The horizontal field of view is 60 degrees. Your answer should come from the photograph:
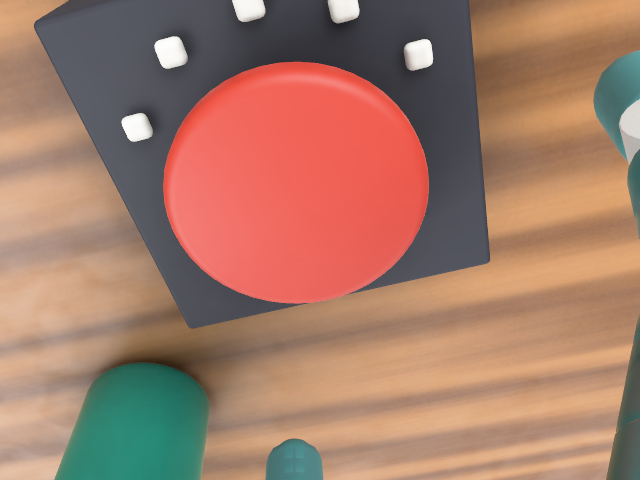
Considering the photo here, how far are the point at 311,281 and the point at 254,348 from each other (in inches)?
5.02

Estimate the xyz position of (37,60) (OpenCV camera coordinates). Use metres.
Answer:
(-0.103, -0.065, 0.201)

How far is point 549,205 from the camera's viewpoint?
0.247m

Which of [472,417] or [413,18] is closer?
[413,18]

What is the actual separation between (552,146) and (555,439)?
0.206m

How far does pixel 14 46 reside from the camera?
7.77 inches

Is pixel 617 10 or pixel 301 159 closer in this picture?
pixel 301 159

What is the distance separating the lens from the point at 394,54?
162mm

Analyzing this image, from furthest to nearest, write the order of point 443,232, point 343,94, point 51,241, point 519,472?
point 519,472 → point 51,241 → point 443,232 → point 343,94

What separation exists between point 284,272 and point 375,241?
29mm

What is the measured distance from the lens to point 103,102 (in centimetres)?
16.5

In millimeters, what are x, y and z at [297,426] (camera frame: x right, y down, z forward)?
(-13, 110, 324)

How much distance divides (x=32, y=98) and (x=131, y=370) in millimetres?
140

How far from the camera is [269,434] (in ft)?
1.073

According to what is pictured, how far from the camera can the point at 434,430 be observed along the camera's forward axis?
33.3 centimetres

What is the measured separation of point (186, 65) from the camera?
16.0 cm

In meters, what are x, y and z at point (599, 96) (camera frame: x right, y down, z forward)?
(0.057, -0.029, 0.112)

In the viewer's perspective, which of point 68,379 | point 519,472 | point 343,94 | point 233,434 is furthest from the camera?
point 519,472

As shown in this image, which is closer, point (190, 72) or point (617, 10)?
point (190, 72)

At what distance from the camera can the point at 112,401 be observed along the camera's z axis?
26.4 centimetres

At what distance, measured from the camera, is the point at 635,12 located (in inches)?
7.97

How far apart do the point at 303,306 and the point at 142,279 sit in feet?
0.255

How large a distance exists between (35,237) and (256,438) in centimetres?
17.1
